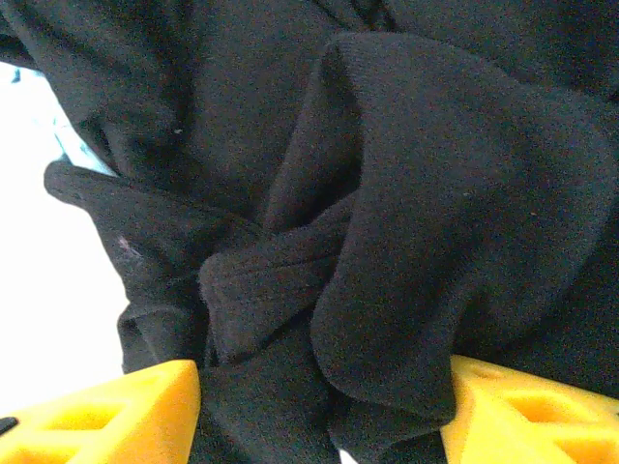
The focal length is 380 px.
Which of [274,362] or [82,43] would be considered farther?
[82,43]

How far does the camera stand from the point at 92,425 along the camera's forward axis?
72 millimetres

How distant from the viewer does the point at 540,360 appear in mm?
81

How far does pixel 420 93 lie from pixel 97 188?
0.360 feet

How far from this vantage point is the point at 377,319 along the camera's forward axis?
2.99 inches

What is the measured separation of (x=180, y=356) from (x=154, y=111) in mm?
88

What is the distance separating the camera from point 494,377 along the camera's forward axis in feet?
0.25

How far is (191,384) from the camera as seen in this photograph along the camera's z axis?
8.8 cm

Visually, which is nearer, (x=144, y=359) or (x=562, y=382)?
(x=562, y=382)

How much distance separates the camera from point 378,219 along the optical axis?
74 mm

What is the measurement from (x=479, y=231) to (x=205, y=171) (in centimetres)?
10.7

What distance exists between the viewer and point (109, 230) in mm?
132

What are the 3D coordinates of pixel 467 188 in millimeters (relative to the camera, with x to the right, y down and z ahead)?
(30, -9, 73)

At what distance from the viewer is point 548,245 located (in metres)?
0.07

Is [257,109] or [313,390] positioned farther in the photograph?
[257,109]

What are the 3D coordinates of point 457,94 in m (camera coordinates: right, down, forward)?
(0.030, -0.029, 0.078)

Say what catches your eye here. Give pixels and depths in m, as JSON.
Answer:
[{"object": "black cloth", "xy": [387, 193], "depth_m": 0.073}]

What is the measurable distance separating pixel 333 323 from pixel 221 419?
0.04m
